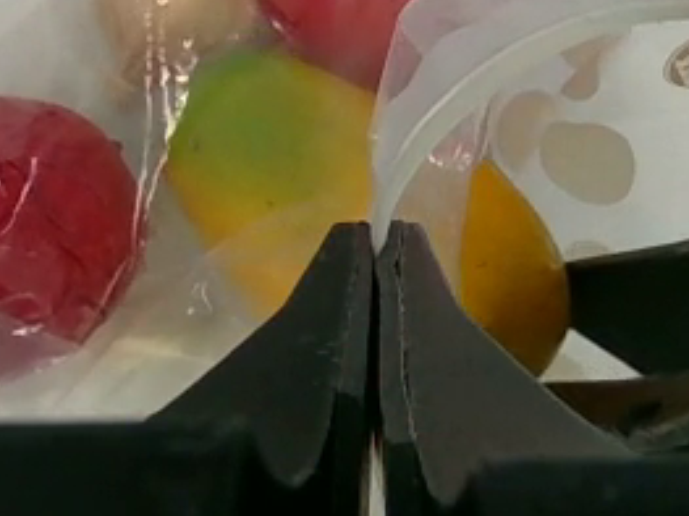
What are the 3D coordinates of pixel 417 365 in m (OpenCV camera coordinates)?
(0.007, 0.010, 0.095)

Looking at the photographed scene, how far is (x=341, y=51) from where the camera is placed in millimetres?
289

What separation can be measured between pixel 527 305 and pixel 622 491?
21.1cm

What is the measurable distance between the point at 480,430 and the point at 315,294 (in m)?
0.039

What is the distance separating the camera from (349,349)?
9.9 centimetres

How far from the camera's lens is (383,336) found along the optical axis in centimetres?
10.4

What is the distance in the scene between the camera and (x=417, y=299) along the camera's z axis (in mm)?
113

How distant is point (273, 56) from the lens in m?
0.289

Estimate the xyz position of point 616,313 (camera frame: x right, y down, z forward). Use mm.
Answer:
(66, 13, 250)

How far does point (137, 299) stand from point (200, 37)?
0.076 metres

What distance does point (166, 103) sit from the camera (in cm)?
28.7

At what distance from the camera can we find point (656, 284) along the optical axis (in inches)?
9.35

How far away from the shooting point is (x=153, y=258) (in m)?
0.282

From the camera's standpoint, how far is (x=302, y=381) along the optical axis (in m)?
0.092

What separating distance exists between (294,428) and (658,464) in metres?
0.048

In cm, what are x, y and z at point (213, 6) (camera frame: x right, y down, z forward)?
(-3.8, -7.3, 29.2)
